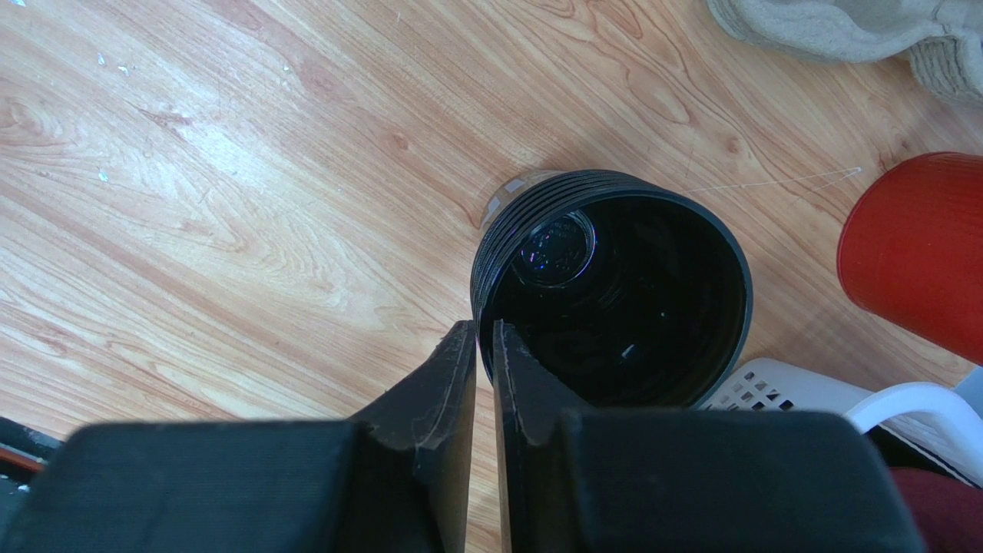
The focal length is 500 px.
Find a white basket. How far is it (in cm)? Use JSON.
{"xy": [916, 409], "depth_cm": 21.7}
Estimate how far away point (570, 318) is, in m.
0.222
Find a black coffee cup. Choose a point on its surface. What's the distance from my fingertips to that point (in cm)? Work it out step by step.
Where the fingertips would meet: pixel (483, 331), depth ≈ 14.9 cm
Black coffee cup: pixel (609, 269), depth ≈ 21.8 cm
Ahead = object depth − fingertip depth = 21.8 − 14.9 = 6.9 cm
Right of the fingertips ≈ 5.5 cm
Down from the fingertips ≈ -1.9 cm
Straight-line distance = √(ahead² + right² + down²) = √(6.9² + 5.5² + (-1.9)²) = 9.0 cm
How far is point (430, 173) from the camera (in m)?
0.262
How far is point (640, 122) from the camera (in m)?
0.265
